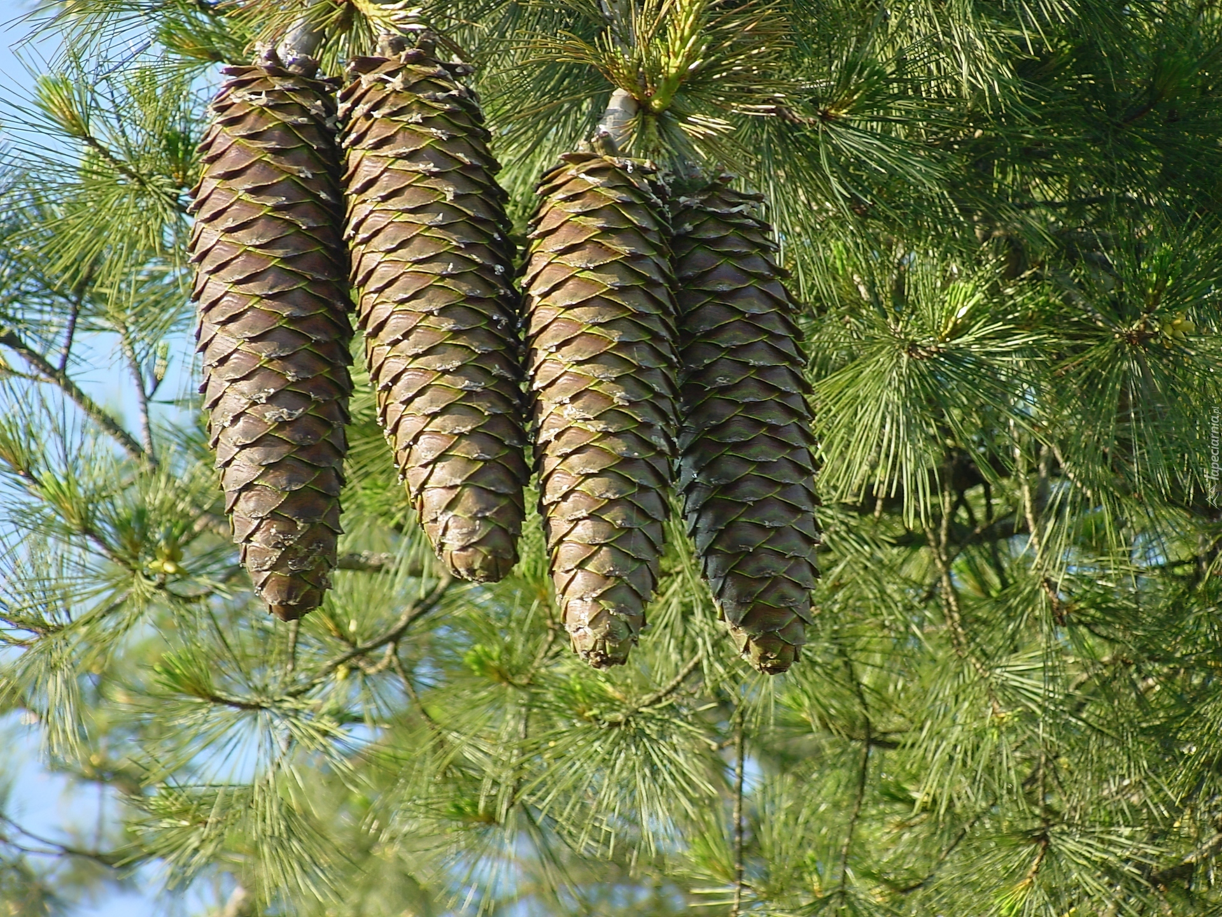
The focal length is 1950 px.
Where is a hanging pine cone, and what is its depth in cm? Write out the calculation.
Location: (273, 325)
Edges: (268, 51), (287, 619)
Span in pixels = sqrt((287 - 268)^2 + (619 - 51)^2) = 568 px
Actual span ≈ 29.5 cm
Depth = focal length * actual span / span in pixels = 1950 * 29.5 / 568 = 101.3 cm
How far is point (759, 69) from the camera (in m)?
1.146
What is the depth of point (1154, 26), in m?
1.487
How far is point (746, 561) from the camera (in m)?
1.000
